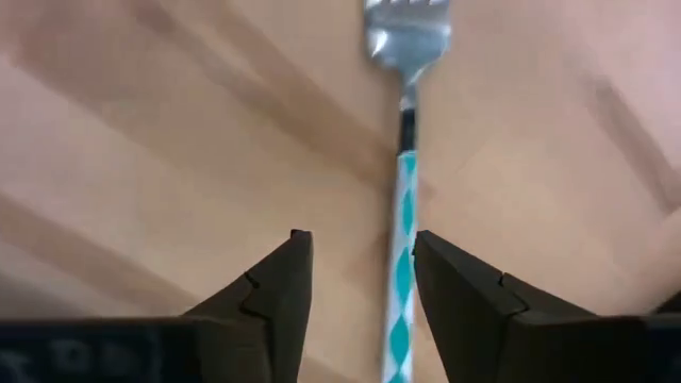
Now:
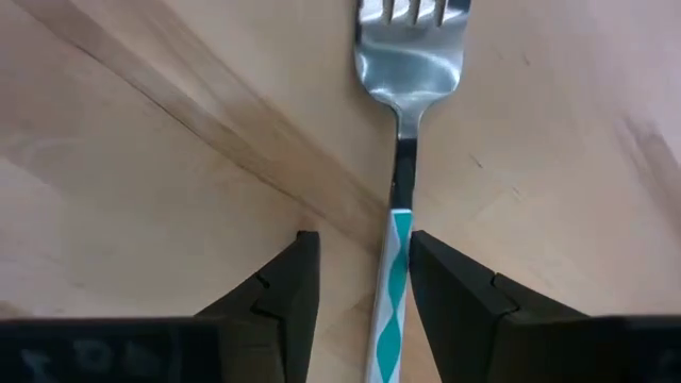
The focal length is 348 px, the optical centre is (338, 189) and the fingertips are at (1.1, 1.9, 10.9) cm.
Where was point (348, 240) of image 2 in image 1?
[364, 185]
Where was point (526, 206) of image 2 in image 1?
[510, 151]
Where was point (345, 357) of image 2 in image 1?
[366, 292]
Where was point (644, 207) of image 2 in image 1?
[608, 152]
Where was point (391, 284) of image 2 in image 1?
[402, 217]
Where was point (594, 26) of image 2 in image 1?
out of view
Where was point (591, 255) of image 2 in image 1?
[567, 196]
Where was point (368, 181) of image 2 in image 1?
[379, 133]
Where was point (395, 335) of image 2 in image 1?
[408, 267]
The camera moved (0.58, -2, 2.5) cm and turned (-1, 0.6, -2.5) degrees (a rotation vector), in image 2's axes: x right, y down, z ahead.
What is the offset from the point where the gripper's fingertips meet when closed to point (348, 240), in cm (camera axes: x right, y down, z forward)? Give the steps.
Match in image 1: (364, 185)
Lens distortion: small
With the camera's turn undone = (364, 185) rotated by (1, -0.6, 2.5) degrees = (361, 180)
Disparity in y = 180 − 240 = -60 px
Pixels from centre = 180 − 189 = -9 px
Depth = (focal length × move down − pixels from centre × move ahead) ÷ disparity = (348 × (-2) − (-9) × 2.5) ÷ (-60) = (-696 − (-22.5)) ÷ (-60) = -673.5 ÷ (-60) = 11.2 cm
Right of the camera = (x − centre x) × depth ÷ focal length = (348 − 338) × 11.2 ÷ 348 = 0.3 cm
Down from the camera = (y − centre y) × depth ÷ focal length = (240 − 189) × 11.2 ÷ 348 = 1.6 cm
Offset = (right, down, depth) − fingertips = (0.3, 1.6, 11.2) − (1.1, 1.9, 10.9) = (-0.8, -0.3, 0.3) cm
Between the fingers? yes
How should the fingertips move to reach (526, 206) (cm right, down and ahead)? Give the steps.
Match in image 1: (510, 151)
Lens distortion: small
With the camera's turn undone = (510, 151) rotated by (1, -0.6, 2.5) degrees = (507, 152)
Disparity in y = 152 − 206 = -54 px
Pixels from centre = 152 − 189 = -37 px
Depth = (focal length × move down − pixels from centre × move ahead) ÷ disparity = (348 × (-2) − (-37) × 2.5) ÷ (-54) = (-696 − (-92.5)) ÷ (-54) = -603.5 ÷ (-54) = 11.2 cm
Right of the camera = (x − centre x) × depth ÷ focal length = (526 − 338) × 11.2 ÷ 348 = 6.1 cm
Down from the camera = (y − centre y) × depth ÷ focal length = (206 − 189) × 11.2 ÷ 348 = 0.5 cm
Offset = (right, down, depth) − fingertips = (6.1, 0.5, 11.2) − (1.1, 1.9, 10.9) = (5.0, -1.4, 0.3) cm
Between the fingers? no
